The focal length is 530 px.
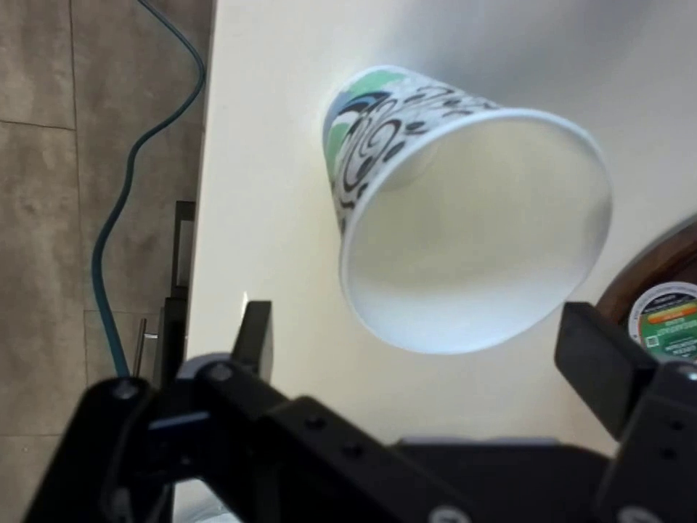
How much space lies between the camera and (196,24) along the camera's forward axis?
103.1 cm

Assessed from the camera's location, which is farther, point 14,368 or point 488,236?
point 14,368

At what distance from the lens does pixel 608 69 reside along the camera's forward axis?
0.268 m

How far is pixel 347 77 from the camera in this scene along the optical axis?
24.0 centimetres

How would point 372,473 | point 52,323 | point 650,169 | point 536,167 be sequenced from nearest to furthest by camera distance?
point 372,473 < point 536,167 < point 650,169 < point 52,323

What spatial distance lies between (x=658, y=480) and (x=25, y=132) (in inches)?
49.38

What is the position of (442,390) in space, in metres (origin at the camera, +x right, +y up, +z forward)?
(0.065, -0.090, 0.377)

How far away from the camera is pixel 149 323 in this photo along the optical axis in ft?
4.452

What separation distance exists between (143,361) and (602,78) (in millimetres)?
1070

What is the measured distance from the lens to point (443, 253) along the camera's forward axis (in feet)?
0.672

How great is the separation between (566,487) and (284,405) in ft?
0.158

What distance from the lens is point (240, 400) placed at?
0.103 metres

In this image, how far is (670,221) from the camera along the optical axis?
0.334 metres

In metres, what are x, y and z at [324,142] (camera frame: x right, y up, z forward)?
(-0.011, 0.053, 0.234)

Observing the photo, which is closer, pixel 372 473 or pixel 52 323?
pixel 372 473

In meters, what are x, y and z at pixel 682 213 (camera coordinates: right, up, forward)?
(0.199, 0.029, 0.332)

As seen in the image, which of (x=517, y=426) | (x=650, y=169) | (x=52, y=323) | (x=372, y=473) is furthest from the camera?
(x=52, y=323)

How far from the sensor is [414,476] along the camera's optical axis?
77 millimetres

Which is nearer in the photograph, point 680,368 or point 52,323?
point 680,368

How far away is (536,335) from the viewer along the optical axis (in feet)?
1.194

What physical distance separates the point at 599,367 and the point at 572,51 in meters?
0.177

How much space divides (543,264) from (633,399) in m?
0.067

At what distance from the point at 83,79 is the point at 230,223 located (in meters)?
0.962
